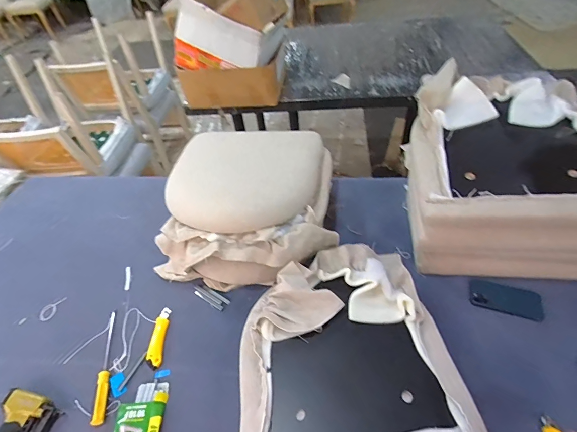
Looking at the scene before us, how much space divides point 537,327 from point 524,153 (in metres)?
0.42

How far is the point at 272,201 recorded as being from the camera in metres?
0.91

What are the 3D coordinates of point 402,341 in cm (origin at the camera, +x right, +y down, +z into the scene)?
(25.8, 28.5, 76.9)

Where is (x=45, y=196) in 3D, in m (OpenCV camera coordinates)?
(-1.007, -0.082, 1.402)

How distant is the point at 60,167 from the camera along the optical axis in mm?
1790

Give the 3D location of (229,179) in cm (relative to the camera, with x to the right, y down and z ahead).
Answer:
(-16.0, -10.0, 91.2)

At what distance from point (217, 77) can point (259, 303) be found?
1247mm

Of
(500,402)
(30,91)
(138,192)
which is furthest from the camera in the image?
(30,91)

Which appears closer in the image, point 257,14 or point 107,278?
point 107,278

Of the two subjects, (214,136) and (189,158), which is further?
(214,136)

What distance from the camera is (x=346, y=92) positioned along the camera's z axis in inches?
68.32

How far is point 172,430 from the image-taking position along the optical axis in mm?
743

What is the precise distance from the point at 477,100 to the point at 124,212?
1.22 m

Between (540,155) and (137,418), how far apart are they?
1.12m

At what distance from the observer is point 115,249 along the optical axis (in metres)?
1.12

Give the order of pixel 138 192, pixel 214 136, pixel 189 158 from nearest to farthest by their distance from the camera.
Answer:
pixel 189 158 → pixel 214 136 → pixel 138 192

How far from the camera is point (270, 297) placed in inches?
33.65

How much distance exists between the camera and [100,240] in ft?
3.80

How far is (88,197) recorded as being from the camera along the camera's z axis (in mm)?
1352

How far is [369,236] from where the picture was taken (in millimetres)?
1054

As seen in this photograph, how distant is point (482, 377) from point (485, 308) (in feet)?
0.58

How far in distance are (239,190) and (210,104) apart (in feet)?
3.48

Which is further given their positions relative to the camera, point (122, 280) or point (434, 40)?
point (434, 40)
